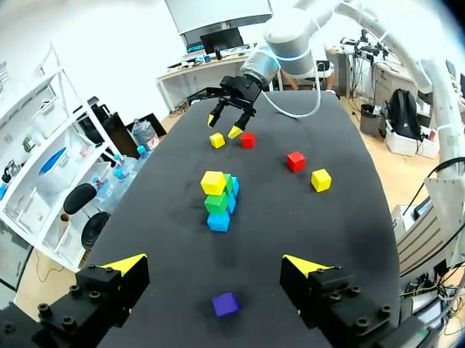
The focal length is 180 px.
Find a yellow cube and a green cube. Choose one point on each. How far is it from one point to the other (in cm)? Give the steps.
Yellow cube: at (214, 182), depth: about 30.3 cm
Green cube: at (215, 203), depth: about 31.1 cm
Difference across the image: about 3.5 cm
Depth difference = 31.1 - 30.3 = 0.8 cm
Total distance = sqrt(difference across the image^2 + depth difference^2) = sqrt(3.5^2 + 0.8^2) = 3.6 cm
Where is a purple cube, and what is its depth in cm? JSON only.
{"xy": [225, 304], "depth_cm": 22.1}
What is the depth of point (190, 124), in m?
0.69
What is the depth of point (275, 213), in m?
0.33
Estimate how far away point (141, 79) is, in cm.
225.5
